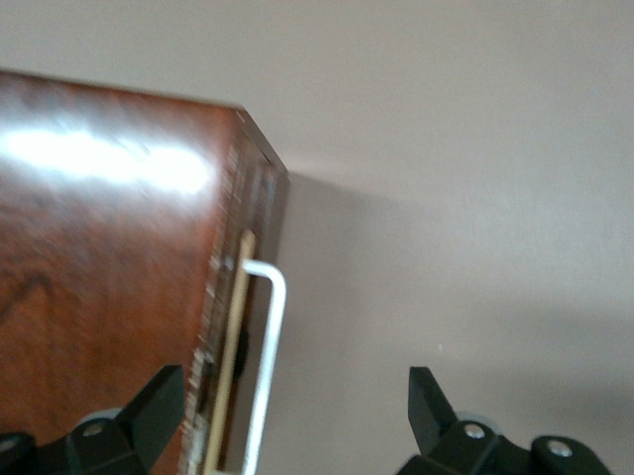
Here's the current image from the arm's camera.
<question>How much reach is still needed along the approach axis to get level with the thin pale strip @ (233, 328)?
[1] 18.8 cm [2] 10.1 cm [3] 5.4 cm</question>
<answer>2</answer>
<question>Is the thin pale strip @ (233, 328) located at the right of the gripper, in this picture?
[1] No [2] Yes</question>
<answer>1</answer>
